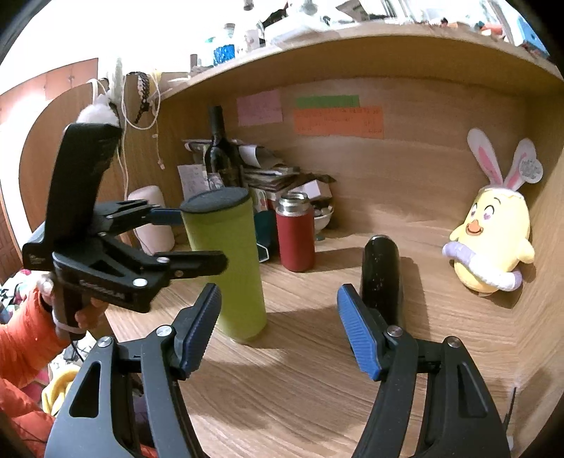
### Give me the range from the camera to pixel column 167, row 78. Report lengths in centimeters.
about 38.7 centimeters

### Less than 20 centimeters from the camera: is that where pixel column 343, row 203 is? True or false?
false

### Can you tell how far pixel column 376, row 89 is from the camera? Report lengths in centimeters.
about 32.6 centimeters

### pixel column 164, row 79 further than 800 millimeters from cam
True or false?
false

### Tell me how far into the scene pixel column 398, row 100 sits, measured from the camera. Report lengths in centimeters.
about 31.3 centimeters

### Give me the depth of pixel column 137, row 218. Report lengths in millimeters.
about 178 millimeters

